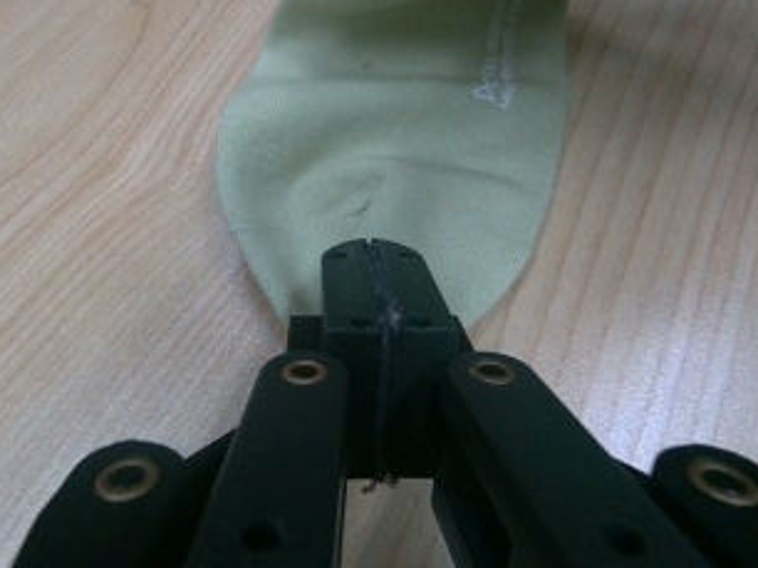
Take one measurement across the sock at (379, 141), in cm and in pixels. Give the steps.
Physical size ≈ 7.8 cm
Opposite edges: (218, 133), (557, 151)
Size in pixels = √((557 − 218)² + (151 − 133)²) = 339 px
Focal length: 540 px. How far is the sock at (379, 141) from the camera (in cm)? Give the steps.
Depth = focal length × physical size / size in pixels = 540 × 7.8 / 339 = 12.4 cm
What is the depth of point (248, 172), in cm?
11.4
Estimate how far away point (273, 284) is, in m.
0.106
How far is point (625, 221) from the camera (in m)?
0.120
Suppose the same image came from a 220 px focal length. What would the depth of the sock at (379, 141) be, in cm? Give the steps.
Depth = focal length × physical size / size in pixels = 220 × 7.8 / 339 = 5.1 cm
